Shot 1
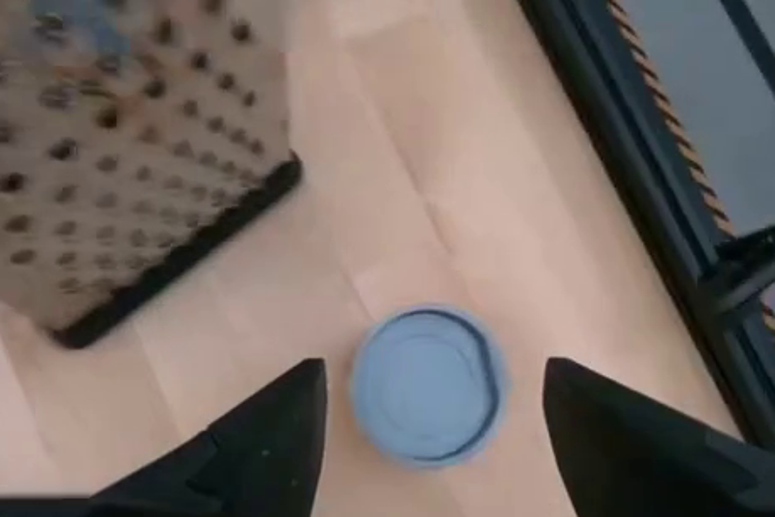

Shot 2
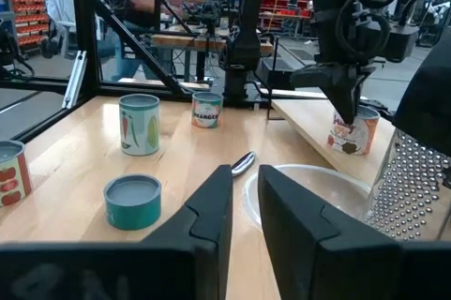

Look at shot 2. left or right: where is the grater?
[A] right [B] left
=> [A] right
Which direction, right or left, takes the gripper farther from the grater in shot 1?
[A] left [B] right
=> [B] right
